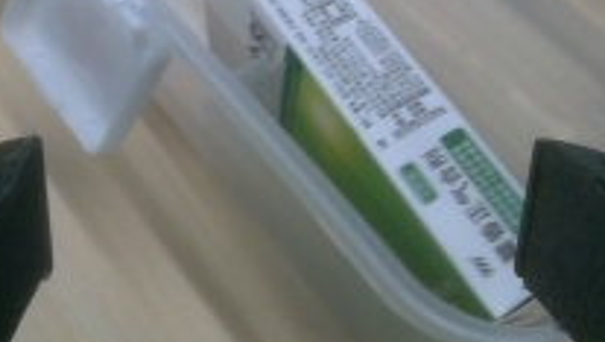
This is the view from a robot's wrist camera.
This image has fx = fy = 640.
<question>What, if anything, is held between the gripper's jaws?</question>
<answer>Nothing, the jaws look open</answer>
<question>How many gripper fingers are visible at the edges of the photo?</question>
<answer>There are two gripper fingers visible.</answer>
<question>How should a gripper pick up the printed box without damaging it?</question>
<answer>Grip its sides gently, without crushing</answer>
<question>Is the surface at 106,118 set back farther from the camera than the carton located at 366,92?</question>
<answer>Yes</answer>
<question>delta depth the surface at 305,106 vs the surface at 469,293 (mm)?</question>
<answer>It's 25 millimeters deeper.</answer>
<question>which is nearer, the surface at 197,118 or the surface at 562,173</question>
<answer>The surface at 562,173 is nearer the lens.</answer>
